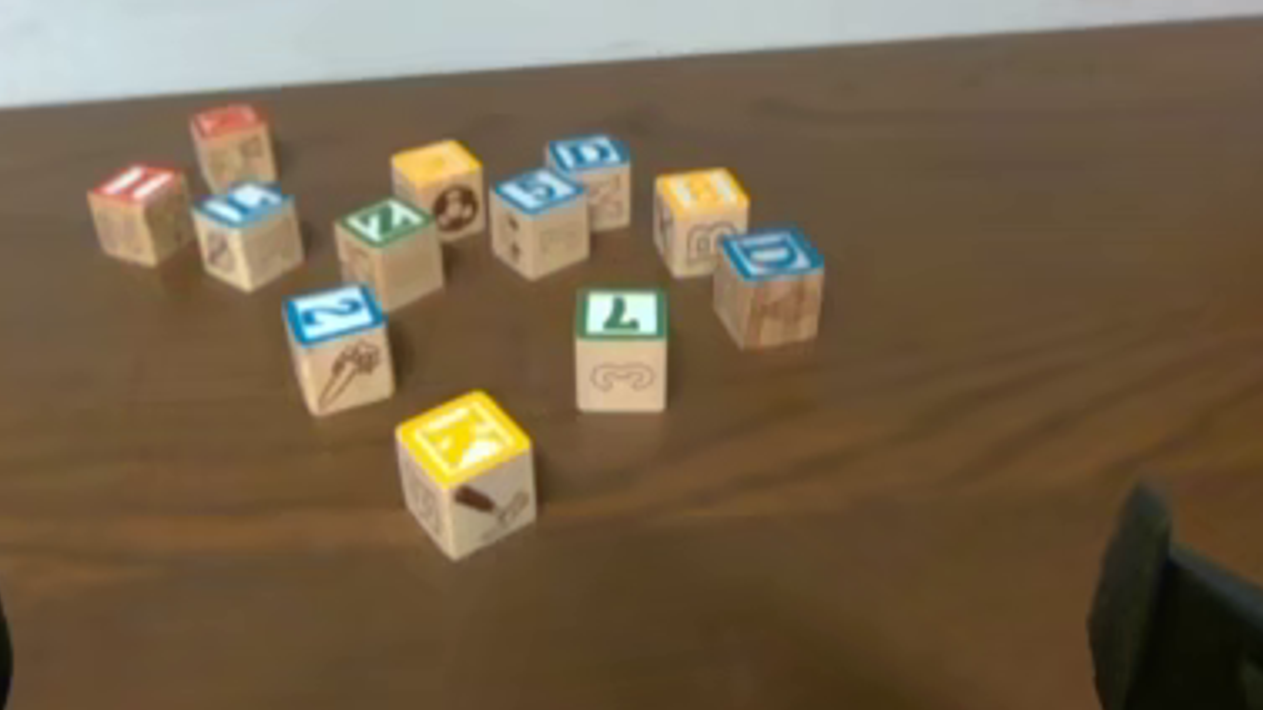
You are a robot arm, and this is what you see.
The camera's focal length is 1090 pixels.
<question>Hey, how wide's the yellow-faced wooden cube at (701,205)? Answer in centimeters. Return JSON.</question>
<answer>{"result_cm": 3.5}</answer>
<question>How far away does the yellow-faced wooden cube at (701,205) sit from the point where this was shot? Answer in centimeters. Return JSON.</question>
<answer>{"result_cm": 42.1}</answer>
